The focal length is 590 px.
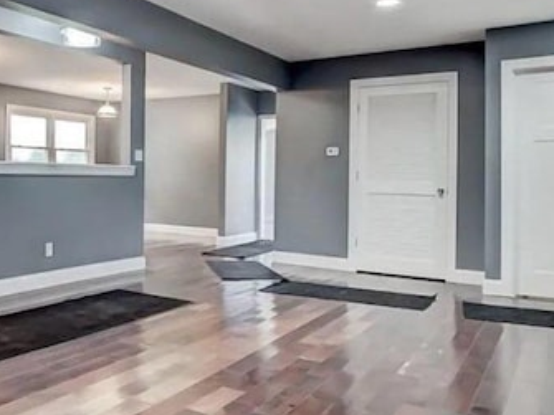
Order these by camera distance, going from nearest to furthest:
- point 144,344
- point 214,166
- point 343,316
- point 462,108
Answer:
point 144,344, point 343,316, point 462,108, point 214,166

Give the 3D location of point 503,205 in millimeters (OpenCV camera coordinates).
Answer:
(1988, -24, 5722)

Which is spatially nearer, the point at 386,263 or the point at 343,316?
the point at 343,316

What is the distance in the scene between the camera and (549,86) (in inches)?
222

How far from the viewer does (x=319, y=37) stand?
5990 millimetres

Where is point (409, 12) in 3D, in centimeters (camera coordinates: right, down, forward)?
(108, -164, 514)

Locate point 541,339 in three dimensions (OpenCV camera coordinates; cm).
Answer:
(167, 85, 419)

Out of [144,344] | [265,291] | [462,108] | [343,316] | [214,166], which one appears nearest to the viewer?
[144,344]

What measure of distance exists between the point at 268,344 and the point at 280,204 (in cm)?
388

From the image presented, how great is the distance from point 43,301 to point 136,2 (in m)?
2.48

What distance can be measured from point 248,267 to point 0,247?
2958 mm

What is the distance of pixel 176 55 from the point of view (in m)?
5.03

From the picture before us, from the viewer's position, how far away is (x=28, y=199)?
4903 millimetres

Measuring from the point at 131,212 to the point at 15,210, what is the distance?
4.90ft

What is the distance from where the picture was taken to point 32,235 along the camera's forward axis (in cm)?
493

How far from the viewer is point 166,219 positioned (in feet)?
33.4

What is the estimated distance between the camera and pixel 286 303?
16.3 ft

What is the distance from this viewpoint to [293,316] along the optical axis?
14.7 feet

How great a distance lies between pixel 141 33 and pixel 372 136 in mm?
3260

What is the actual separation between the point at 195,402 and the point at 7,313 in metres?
2.12

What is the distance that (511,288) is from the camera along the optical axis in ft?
18.9

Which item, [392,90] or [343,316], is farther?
[392,90]

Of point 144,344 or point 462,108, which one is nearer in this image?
point 144,344
